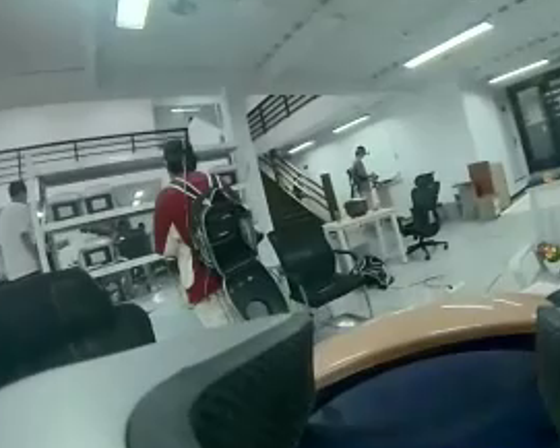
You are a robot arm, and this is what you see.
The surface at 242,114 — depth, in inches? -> approx. 147.2 inches
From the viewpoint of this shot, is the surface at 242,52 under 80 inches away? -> no
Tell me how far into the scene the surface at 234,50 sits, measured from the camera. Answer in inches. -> approx. 128.4 inches
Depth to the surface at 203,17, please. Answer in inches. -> approx. 100.1 inches
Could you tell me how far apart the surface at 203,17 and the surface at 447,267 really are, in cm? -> approx. 342.3 centimeters
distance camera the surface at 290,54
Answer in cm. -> approx. 321.0 centimeters
